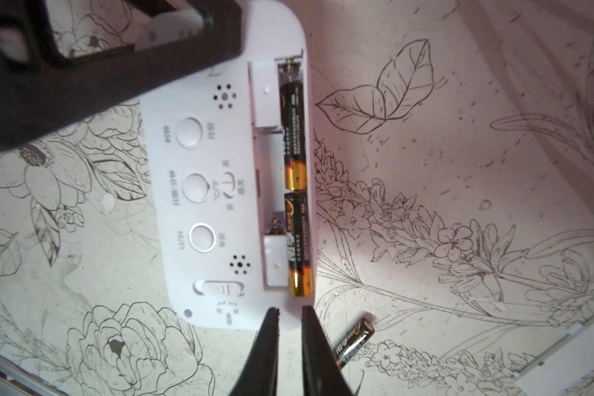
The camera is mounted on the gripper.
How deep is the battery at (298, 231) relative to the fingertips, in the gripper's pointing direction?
0.020 m
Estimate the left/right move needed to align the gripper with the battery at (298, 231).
0.003 m to the right
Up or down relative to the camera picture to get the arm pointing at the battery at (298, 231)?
Up
